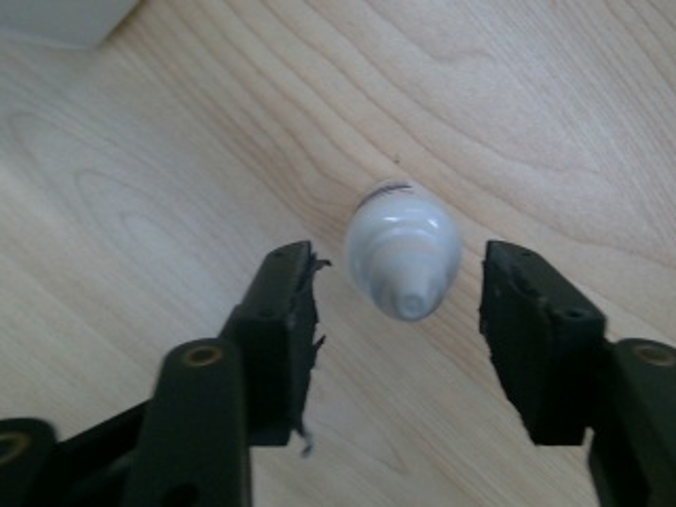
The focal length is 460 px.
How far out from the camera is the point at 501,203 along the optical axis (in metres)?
0.16

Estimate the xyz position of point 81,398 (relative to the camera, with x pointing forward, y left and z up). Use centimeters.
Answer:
(19.4, 10.5, -6.0)

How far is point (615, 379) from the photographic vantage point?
0.06 meters

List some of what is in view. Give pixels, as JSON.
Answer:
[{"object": "bottle", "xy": [402, 254]}]

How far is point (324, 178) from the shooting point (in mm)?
162

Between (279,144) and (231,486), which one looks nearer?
(231,486)

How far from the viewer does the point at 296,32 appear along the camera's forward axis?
151 millimetres

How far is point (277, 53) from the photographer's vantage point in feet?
0.50

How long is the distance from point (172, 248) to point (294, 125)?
65 mm

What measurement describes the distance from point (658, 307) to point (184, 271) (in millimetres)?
176

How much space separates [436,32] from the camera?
0.15 metres

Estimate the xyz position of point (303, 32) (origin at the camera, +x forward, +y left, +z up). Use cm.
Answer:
(15.1, 1.1, 7.2)

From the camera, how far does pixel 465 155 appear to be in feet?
0.51

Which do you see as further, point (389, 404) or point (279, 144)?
point (389, 404)

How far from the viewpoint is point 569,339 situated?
0.07 metres

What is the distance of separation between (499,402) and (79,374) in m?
0.17

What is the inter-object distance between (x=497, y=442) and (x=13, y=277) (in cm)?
20.1

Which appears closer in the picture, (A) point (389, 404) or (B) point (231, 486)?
(B) point (231, 486)
